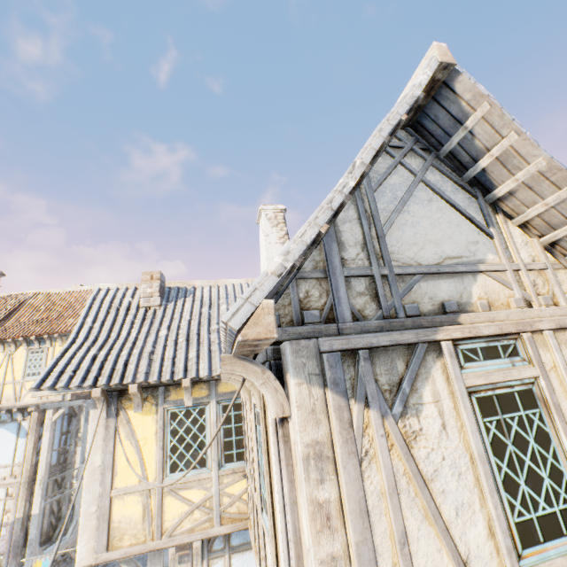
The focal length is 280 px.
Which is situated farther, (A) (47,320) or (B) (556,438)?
(A) (47,320)

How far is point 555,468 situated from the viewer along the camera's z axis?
2.58 meters

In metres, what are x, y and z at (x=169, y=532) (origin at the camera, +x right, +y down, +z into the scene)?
(-2.16, 4.74, 5.38)

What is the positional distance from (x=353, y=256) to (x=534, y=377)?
2182 millimetres

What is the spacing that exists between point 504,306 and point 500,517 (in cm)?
203

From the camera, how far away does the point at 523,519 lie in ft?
7.79

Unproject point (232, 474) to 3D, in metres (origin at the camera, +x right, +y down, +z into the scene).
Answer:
(-1.06, 3.99, 5.92)

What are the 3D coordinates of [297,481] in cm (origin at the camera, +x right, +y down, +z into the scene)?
(11, 159, 227)

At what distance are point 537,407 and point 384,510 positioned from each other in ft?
6.15

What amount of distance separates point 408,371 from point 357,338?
559mm

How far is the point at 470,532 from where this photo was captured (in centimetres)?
226

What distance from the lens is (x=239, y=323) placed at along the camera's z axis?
1670 mm

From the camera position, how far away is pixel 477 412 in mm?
2613

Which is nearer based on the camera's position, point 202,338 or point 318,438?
point 318,438

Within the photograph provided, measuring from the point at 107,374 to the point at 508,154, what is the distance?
24.5ft

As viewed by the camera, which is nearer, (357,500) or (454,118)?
(357,500)

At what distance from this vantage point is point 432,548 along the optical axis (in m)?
2.16

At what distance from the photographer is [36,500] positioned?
1152cm

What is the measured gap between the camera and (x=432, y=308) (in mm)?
3033

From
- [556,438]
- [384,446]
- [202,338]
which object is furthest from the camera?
[202,338]

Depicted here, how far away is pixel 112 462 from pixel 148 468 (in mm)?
680

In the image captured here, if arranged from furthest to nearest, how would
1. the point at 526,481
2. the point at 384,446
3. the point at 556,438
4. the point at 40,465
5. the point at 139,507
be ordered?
the point at 40,465
the point at 139,507
the point at 556,438
the point at 526,481
the point at 384,446

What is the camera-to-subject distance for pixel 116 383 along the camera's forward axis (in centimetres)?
560
